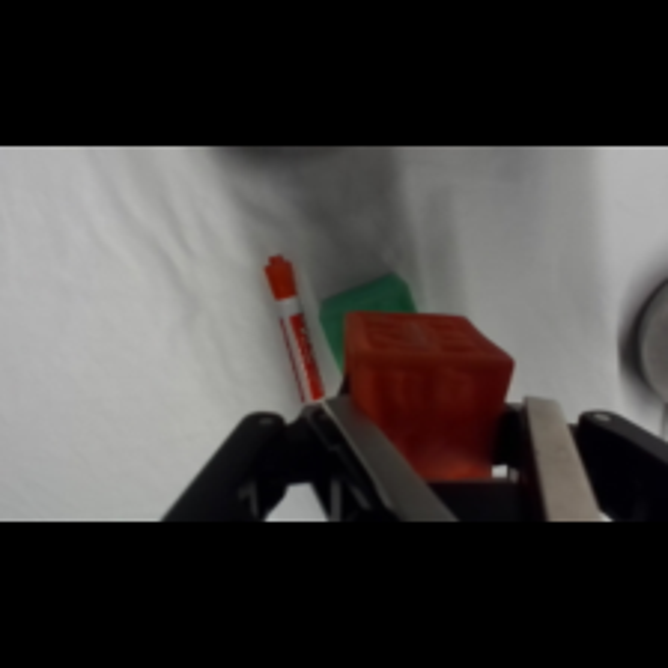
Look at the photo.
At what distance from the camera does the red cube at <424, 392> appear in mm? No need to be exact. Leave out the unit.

113

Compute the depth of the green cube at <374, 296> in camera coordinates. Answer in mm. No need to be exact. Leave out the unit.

213

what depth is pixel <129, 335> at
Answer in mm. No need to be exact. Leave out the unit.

264

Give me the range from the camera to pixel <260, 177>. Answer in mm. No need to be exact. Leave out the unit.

234

